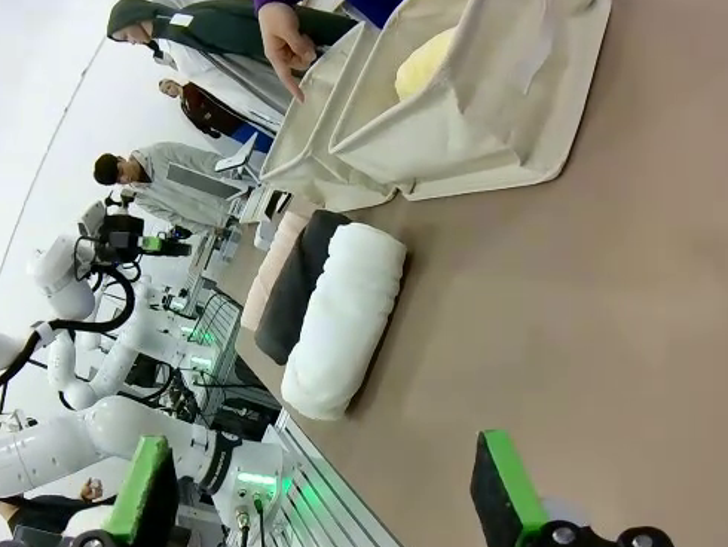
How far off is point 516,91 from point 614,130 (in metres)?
0.082

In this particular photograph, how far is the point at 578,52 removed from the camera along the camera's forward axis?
42.9cm

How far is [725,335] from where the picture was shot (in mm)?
240

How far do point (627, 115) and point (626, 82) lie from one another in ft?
0.118

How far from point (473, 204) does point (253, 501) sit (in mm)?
735

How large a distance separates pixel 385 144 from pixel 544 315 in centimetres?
23.3

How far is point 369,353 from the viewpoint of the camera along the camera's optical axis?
1.827 ft

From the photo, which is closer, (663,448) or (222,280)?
(663,448)

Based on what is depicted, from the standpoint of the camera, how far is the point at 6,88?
4299 mm

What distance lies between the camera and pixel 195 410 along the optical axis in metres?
2.035

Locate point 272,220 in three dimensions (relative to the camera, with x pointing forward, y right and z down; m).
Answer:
(2.167, -0.370, -0.217)

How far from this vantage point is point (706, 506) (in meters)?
0.209

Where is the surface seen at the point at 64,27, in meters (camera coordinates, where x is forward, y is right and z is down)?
(4.551, -3.029, -2.596)

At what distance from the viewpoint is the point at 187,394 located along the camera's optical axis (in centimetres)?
217.3

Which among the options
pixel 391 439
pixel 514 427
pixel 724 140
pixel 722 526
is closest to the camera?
pixel 722 526

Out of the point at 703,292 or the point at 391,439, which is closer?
the point at 703,292

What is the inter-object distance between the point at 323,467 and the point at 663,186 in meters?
0.752

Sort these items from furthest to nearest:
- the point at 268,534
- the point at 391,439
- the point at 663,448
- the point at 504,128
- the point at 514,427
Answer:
the point at 268,534, the point at 391,439, the point at 504,128, the point at 514,427, the point at 663,448

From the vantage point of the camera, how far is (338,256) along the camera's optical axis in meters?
0.572

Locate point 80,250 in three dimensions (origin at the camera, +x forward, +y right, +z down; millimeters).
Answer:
(932, -539, -50)

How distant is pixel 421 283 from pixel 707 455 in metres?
0.358

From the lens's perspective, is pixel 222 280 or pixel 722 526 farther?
pixel 222 280

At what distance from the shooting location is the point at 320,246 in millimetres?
718
